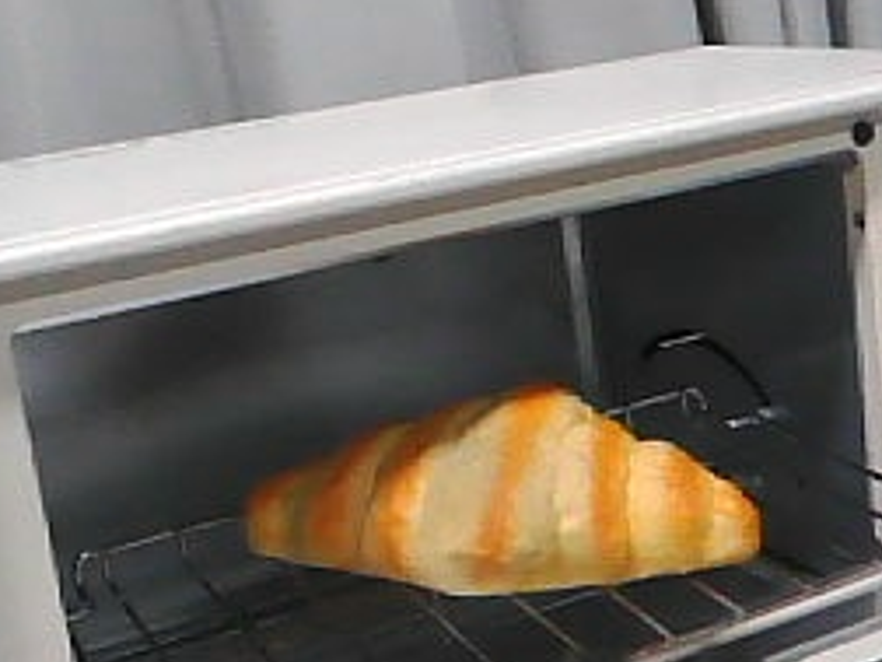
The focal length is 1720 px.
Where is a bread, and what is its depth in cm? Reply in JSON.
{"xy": [523, 492], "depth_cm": 48.6}
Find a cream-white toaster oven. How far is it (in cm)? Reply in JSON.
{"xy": [537, 211], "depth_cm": 47.6}
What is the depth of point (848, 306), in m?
0.58
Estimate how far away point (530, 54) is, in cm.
81.9
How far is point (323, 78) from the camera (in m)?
0.74
